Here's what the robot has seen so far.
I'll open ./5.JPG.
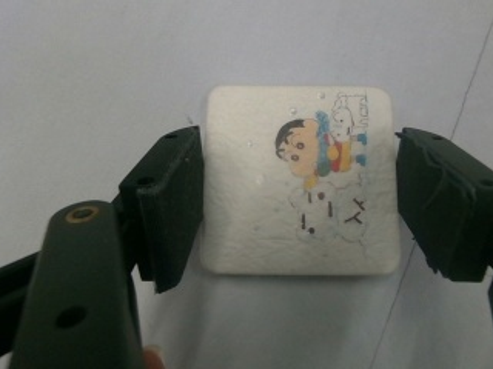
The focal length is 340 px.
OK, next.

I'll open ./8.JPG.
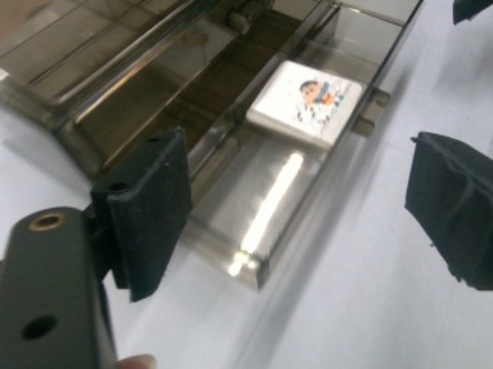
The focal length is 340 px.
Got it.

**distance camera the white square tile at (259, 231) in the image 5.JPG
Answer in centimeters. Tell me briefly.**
Its depth is about 8.8 cm.

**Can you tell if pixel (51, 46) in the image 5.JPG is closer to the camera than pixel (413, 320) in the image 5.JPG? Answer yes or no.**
No.

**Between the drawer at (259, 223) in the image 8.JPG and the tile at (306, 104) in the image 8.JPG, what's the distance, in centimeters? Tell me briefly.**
I get 8.1 cm.

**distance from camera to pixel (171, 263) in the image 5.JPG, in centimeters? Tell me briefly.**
I'd say 7.4 cm.

